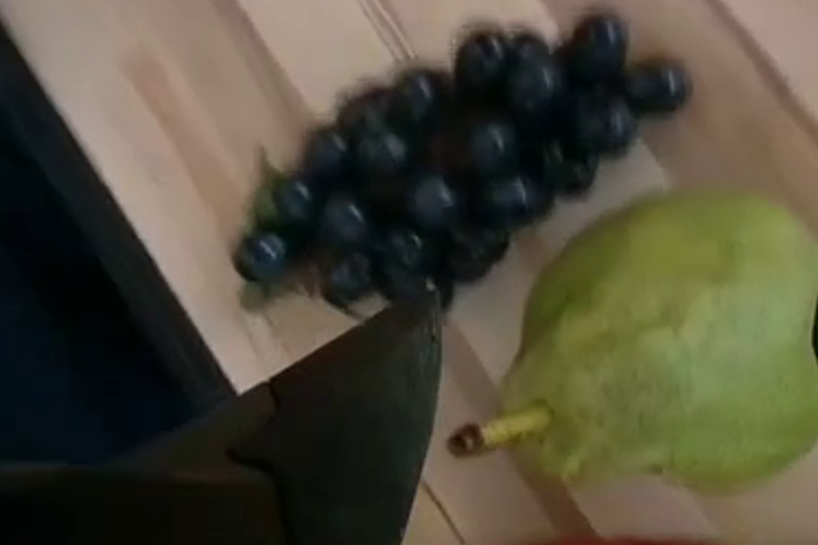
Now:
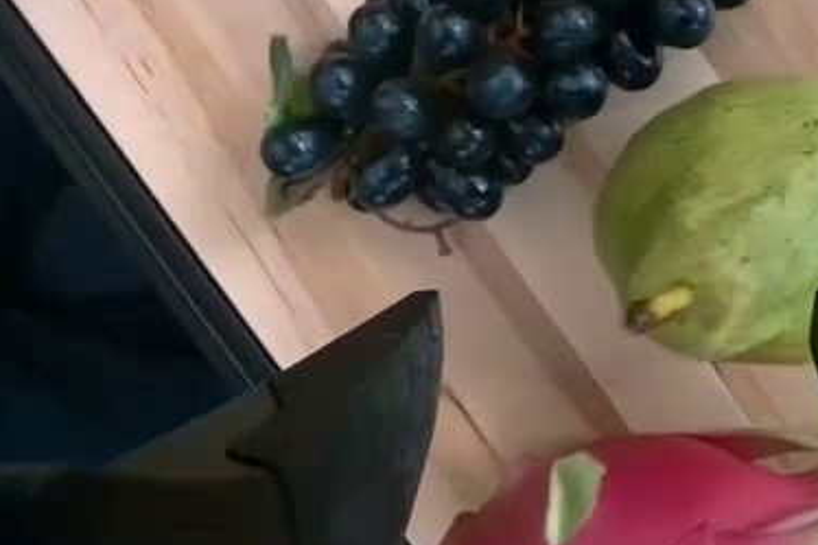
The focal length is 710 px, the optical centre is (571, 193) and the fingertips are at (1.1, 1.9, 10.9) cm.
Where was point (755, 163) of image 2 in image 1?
[661, 286]
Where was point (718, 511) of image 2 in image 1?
out of view
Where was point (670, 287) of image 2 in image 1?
[526, 408]
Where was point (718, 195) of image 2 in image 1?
[610, 319]
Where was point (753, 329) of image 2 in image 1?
[618, 458]
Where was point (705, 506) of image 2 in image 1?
out of view
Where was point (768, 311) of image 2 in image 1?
[642, 442]
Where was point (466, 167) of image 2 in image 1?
[416, 269]
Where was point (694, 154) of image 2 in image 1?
[605, 270]
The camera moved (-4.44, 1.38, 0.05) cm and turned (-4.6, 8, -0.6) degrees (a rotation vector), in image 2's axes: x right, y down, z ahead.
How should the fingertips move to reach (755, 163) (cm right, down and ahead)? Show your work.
Match in image 1: (661, 286)
Lens distortion: small
Without the rotation = (661, 286) rotated by (4.6, -8, 0.6) degrees = (560, 228)
Disparity in x = 560 − 755 = -195 px
Pixels from centre = 560 − 571 = -11 px
Depth = (focal length × move right − pixels from centre × move ahead) ÷ disparity = (710 × (-4.44) − (-11) × 0.05) ÷ (-195) = (-3152.4 − (-0.55)) ÷ (-195) = -3151.85 ÷ (-195) = 16.2 cm
Right of the camera = (x − centre x) × depth ÷ focal length = (755 − 571) × 16.2 ÷ 710 = 4.2 cm
Down from the camera = (y − centre y) × depth ÷ focal length = (163 − 193) × 16.2 ÷ 710 = -0.7 cm
From the fingertips = (right, down, depth) − fingertips = (4.2, -0.7, 16.2) − (1.1, 1.9, 10.9) = (3.1, -2.6, 5.3) cm
Between the fingers? no
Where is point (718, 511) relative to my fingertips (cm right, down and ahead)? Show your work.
Match in image 1: out of view, so can't triangulate
Depth ≈ 17.4 cm
Right of the camera = (x − centre x) × depth ÷ focal length = (718 − 571) × 17.4 ÷ 710 = 3.6 cm
Down from the camera = (y − centre y) × depth ÷ focal length = (511 − 193) × 17.4 ÷ 710 = 7.8 cm
From the fingertips = (right, down, depth) − fingertips = (3.6, 7.8, 17.4) − (1.1, 1.9, 10.9) = (2.5, 5.9, 6.5) cm
Between the fingers? no
